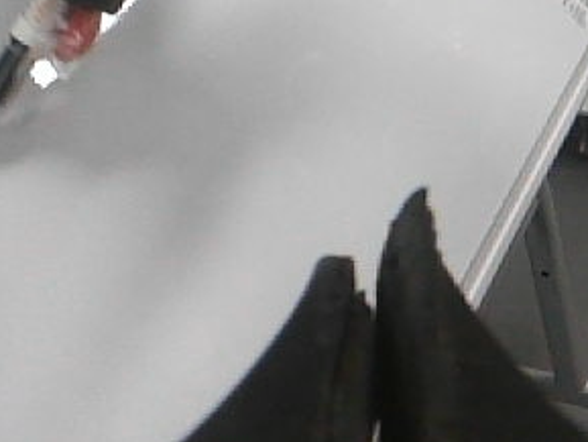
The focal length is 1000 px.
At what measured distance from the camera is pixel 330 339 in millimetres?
100

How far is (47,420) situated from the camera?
1.408 feet

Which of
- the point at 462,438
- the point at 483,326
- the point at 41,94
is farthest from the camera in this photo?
the point at 41,94

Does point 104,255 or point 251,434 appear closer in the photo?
point 251,434

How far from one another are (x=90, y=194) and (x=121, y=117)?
0.134ft

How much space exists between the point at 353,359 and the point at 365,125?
43.7 centimetres

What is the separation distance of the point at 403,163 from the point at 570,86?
164mm

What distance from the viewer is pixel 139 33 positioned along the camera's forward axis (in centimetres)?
49.2

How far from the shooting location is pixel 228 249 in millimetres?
482

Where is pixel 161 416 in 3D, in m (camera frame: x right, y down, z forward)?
(-0.056, 0.083, 0.452)

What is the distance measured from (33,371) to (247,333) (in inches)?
3.80

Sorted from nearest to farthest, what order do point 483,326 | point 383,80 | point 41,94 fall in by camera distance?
1. point 483,326
2. point 41,94
3. point 383,80

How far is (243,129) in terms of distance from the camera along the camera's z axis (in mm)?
499

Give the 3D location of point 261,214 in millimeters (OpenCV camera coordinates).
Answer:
(-16, -3, 492)

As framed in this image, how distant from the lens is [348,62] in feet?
1.77

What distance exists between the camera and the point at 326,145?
518 millimetres

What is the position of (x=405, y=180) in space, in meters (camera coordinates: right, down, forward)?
(0.061, -0.022, 0.541)

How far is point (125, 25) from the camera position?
49.0cm

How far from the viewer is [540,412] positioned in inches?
3.39

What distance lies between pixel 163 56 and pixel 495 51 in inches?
8.65

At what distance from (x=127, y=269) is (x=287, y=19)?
16.3cm

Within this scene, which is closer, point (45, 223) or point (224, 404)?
point (224, 404)

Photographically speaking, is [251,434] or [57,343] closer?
[251,434]
